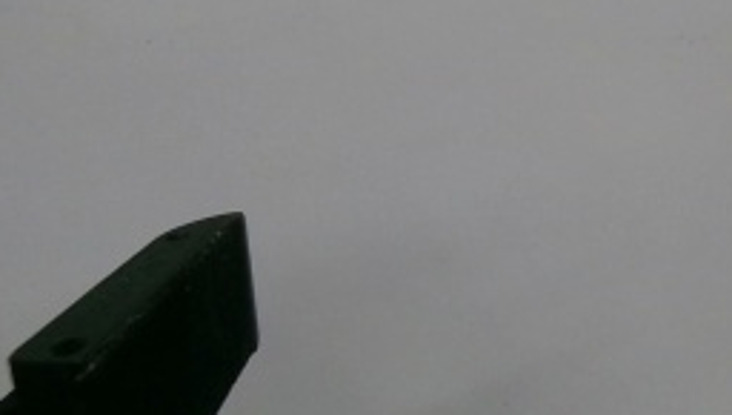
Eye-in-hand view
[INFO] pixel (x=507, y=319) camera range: 200 millimeters.
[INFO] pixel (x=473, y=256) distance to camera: 220 millimeters.
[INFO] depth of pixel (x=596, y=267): 215 millimeters.
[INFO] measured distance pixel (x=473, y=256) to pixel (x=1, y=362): 146 millimeters.
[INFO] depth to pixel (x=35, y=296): 213 millimeters.
